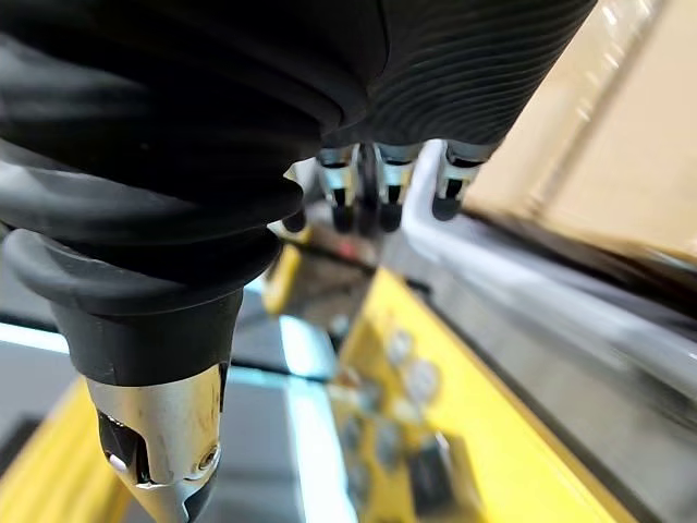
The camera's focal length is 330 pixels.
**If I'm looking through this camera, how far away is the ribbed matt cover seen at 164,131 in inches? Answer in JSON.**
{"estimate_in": 1.7}

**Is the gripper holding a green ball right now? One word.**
No

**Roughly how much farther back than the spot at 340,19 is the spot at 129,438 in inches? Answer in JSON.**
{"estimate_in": 0.9}

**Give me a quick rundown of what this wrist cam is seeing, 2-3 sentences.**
Black ribbed parts of the gripper with metal-and-black fingertips fill the top and left of the view. Behind them, out of focus, is a bright yellow surface with some roundish pale items and a dark object on it. A tan, cardboard-like surface is at the upper right, and there are bright strips on a grey area lower down.

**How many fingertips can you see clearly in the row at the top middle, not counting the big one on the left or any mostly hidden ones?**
Three fingertips

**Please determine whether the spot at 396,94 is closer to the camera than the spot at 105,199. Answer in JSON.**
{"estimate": false}

